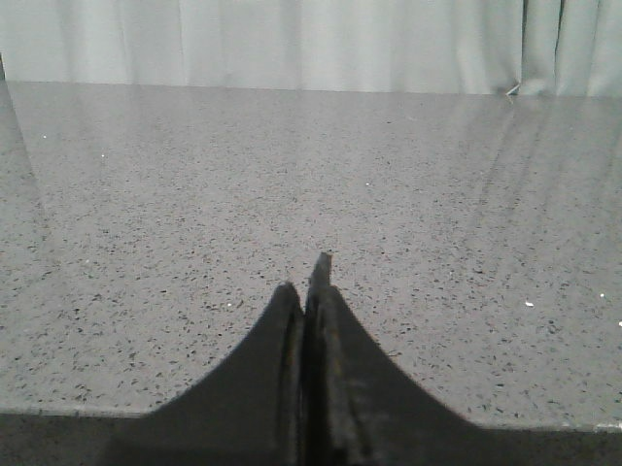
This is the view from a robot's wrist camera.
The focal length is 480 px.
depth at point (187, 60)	75.1 cm
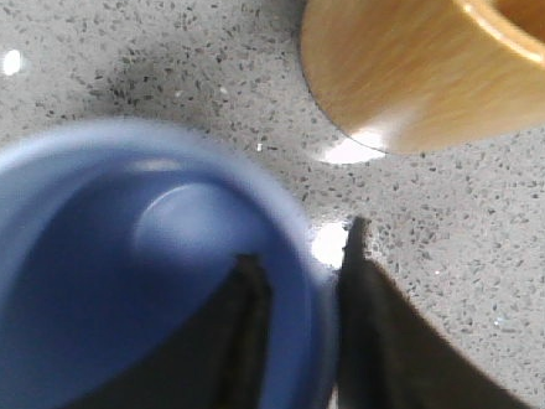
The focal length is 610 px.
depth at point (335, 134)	22.0 cm
